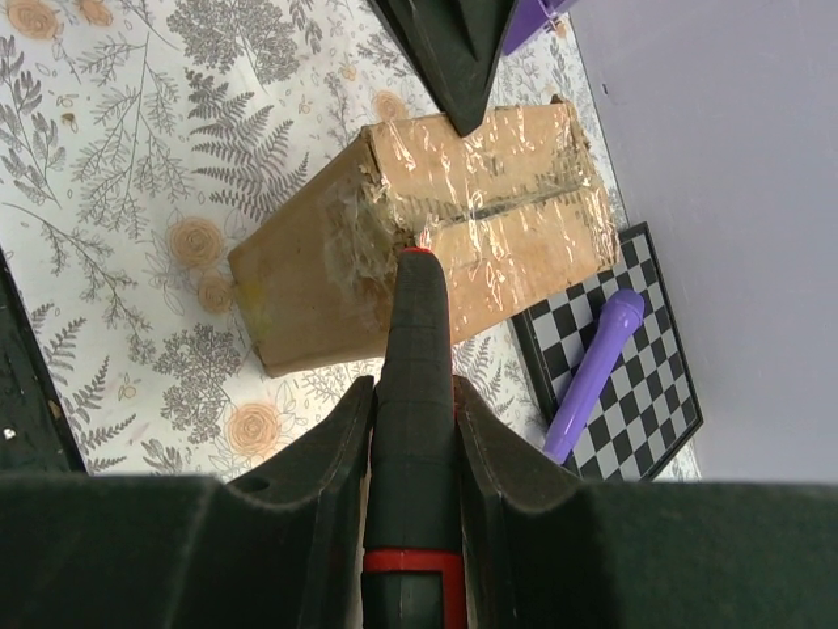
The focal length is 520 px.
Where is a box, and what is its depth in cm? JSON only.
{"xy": [507, 199], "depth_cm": 27.7}
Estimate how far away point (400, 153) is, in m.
0.239
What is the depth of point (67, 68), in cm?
34.6
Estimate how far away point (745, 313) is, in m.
0.694
